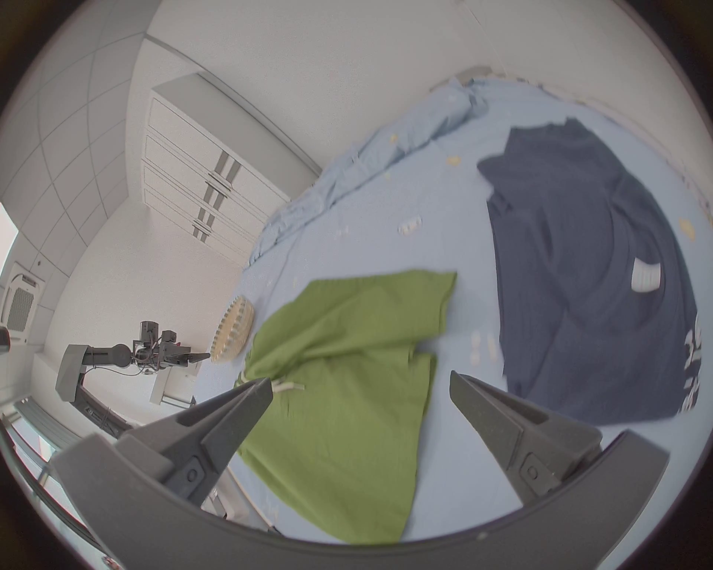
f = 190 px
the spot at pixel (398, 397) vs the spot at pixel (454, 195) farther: The spot at pixel (454, 195)
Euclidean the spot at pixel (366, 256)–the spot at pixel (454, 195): 0.21m
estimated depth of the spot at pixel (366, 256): 0.39m
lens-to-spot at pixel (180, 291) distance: 2.06m
